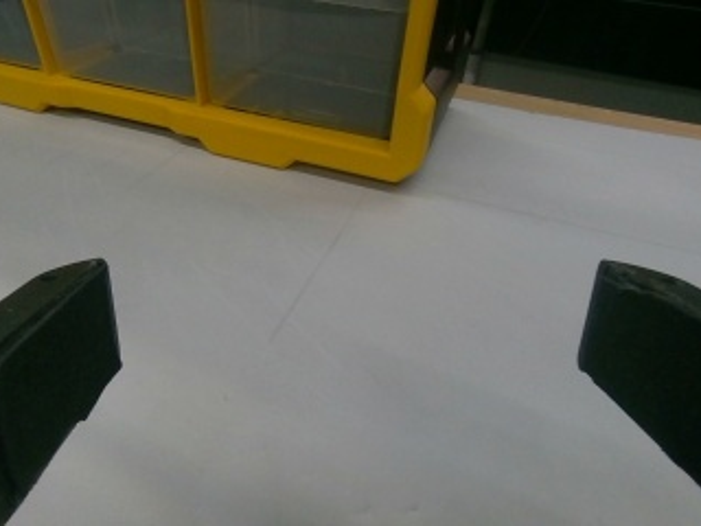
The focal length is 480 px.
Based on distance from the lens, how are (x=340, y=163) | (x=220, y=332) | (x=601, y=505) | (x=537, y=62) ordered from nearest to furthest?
1. (x=601, y=505)
2. (x=220, y=332)
3. (x=340, y=163)
4. (x=537, y=62)

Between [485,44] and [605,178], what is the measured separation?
4.674 feet

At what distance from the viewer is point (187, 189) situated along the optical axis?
0.840ft

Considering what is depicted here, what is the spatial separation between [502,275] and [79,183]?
0.23 m

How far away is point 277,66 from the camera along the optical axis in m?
0.25

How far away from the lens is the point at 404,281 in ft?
0.70

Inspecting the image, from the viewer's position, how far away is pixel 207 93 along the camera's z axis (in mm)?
275

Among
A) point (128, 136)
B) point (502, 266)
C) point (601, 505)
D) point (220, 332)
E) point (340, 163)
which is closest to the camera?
point (601, 505)

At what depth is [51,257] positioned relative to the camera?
205 mm

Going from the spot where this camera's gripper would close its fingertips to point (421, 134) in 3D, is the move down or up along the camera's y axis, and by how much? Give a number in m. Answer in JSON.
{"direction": "up", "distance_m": 0.070}

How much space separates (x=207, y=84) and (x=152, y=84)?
0.134 ft

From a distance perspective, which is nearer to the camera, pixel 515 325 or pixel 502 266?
pixel 515 325

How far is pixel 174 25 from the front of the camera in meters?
0.26

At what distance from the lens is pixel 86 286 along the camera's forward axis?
0.08 meters

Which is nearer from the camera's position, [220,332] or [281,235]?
[220,332]

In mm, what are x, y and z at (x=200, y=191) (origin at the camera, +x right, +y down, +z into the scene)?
(-83, -39, 256)

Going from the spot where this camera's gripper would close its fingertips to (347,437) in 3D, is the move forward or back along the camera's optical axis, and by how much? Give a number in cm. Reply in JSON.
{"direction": "forward", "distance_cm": 4.1}

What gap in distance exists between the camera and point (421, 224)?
0.25 metres

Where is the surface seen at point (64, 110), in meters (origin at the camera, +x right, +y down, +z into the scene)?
(-0.203, -0.109, 0.321)

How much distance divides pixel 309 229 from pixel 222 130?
8.8 centimetres

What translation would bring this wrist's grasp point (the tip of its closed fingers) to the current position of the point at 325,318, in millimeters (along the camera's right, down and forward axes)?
(-9, 16, 80)

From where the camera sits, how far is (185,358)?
0.560 ft

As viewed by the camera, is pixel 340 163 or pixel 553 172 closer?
pixel 340 163

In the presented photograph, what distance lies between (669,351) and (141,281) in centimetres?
18.5

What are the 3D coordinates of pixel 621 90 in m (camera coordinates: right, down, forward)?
(0.807, -0.516, 1.496)

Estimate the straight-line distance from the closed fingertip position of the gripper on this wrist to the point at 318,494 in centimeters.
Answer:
6.7

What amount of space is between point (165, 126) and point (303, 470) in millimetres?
230
